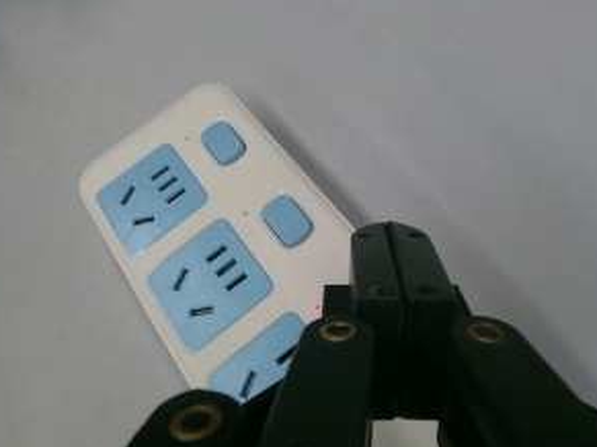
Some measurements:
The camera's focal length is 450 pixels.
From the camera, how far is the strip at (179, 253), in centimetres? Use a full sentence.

In camera coordinates, the strip at (179, 253) has a depth of 15.4 cm.

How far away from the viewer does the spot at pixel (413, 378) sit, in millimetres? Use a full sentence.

In this image, the depth of the spot at pixel (413, 378) is roughly 77 mm.

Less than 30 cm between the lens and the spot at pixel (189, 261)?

yes

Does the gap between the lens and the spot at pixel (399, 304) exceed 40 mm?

yes

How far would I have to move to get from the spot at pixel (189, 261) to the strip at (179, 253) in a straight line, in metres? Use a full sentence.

The spot at pixel (189, 261) and the strip at (179, 253) are 0.005 m apart.

